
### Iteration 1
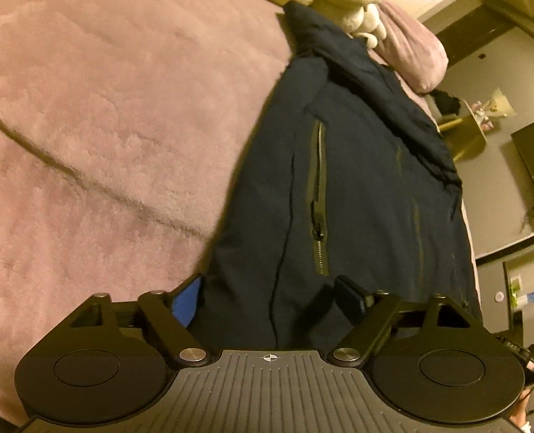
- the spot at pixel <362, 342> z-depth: 66 mm.
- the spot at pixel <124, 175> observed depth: 163 mm.
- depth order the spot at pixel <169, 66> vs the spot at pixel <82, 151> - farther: The spot at pixel <169, 66>.
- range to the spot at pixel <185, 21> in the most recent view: 257 mm.
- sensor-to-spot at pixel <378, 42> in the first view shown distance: 679 mm.

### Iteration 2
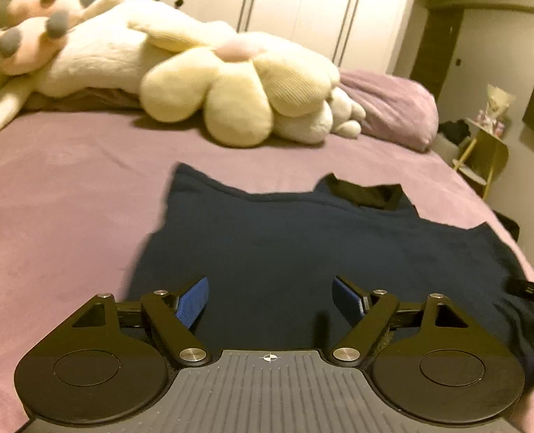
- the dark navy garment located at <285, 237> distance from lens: 254 mm.
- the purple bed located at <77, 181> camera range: 332 mm.
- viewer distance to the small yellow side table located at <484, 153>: 1716 mm.
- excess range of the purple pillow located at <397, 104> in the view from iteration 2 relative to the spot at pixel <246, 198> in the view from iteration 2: 470 mm.
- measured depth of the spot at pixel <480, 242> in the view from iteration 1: 1543 mm.
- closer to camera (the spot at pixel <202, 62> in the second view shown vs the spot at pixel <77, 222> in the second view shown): The spot at pixel <77, 222> in the second view shown.
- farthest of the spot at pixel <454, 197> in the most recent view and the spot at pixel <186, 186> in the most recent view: The spot at pixel <454, 197> in the most recent view.
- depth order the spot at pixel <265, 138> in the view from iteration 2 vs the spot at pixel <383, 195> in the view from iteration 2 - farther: The spot at pixel <265, 138> in the view from iteration 2.
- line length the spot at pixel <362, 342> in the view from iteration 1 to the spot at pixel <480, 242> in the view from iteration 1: 2228 mm.
